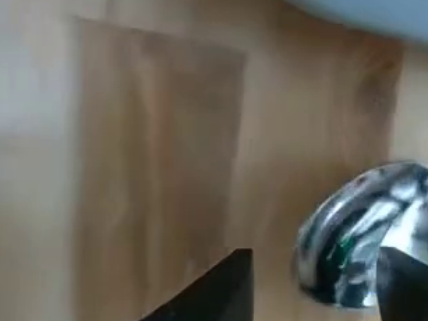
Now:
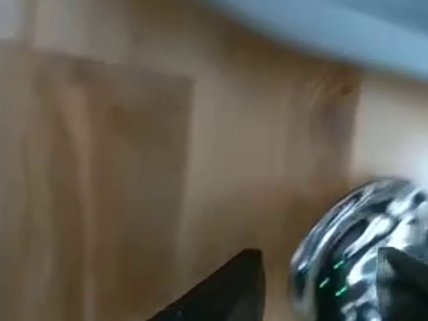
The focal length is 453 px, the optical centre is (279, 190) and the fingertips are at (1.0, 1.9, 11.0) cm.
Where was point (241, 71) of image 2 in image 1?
[289, 44]
